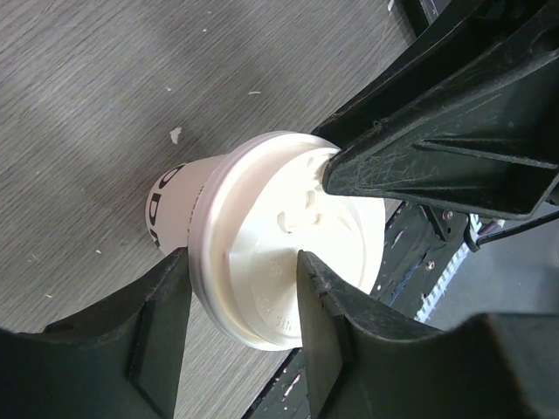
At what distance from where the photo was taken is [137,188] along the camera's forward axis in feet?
0.716

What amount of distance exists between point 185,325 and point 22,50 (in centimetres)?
15.9

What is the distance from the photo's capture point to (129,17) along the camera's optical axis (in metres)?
0.204

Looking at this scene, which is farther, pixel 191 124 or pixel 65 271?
pixel 191 124

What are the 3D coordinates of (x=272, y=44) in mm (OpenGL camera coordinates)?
(-5, 114, -263)

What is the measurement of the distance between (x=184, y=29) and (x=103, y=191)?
10.9 centimetres

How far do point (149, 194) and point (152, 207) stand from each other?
0.046 ft

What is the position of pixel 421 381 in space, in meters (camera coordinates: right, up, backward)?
(0.018, -0.022, -0.050)

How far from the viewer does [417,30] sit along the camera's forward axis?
0.346m

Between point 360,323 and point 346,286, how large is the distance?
28 millimetres

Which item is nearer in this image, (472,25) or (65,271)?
(472,25)

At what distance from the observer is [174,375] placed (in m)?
0.113

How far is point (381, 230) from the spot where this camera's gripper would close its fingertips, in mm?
65

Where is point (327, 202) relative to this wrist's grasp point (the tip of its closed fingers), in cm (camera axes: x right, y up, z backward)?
(3.4, 2.1, -0.2)

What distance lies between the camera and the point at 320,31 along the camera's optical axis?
11.28 inches

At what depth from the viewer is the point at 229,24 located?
0.792 ft

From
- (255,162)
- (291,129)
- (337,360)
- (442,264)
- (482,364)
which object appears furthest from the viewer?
(442,264)

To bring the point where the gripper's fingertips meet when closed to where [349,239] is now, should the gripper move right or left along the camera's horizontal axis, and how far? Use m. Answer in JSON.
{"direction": "right", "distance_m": 0.044}

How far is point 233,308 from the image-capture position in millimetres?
133

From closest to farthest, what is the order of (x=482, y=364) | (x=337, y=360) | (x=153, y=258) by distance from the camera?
(x=482, y=364) < (x=337, y=360) < (x=153, y=258)

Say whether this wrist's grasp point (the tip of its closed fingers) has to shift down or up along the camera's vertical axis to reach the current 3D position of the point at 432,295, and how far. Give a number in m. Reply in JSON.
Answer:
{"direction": "down", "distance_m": 0.074}

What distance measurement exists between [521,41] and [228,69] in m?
0.170

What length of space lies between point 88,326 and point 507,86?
0.140 m

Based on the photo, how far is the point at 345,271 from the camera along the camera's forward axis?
161mm

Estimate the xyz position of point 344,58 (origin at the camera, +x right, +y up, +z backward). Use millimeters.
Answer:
(51, 120, -304)

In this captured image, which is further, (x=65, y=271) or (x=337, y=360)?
(x=65, y=271)

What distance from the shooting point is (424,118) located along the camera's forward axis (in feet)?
0.428
